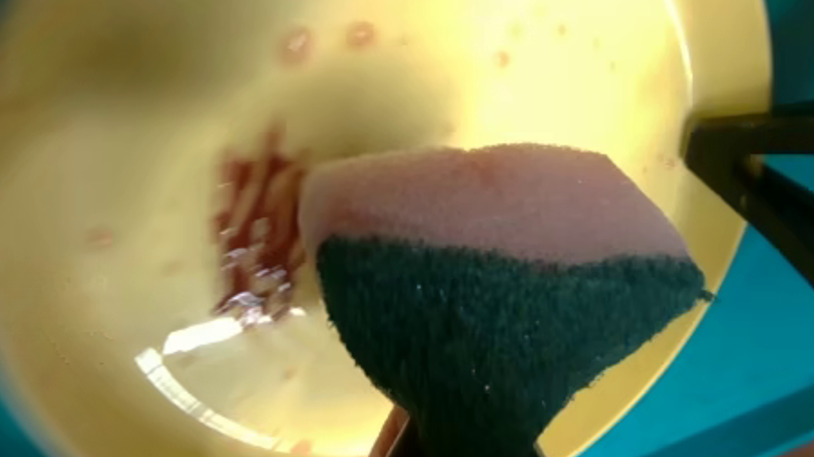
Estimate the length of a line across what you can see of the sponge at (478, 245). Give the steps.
Real span ~ 3.9 cm
Edges: (410, 153), (583, 386)
Span in the image = sqrt((583 - 410)**2 + (386 - 153)**2) = 290 px
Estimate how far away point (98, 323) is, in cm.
11.9
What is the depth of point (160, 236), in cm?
11.7
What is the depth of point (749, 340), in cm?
23.2
